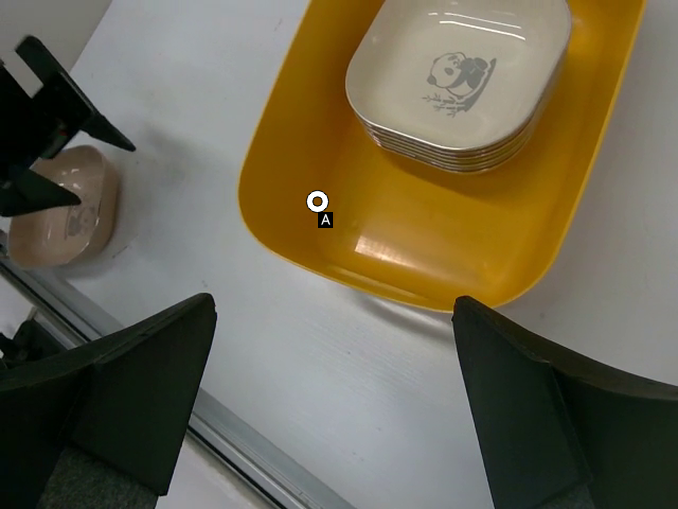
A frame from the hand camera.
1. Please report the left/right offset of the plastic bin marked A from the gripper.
Maybe 2.3cm left.
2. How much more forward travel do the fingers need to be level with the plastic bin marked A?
Estimated 18.9cm.
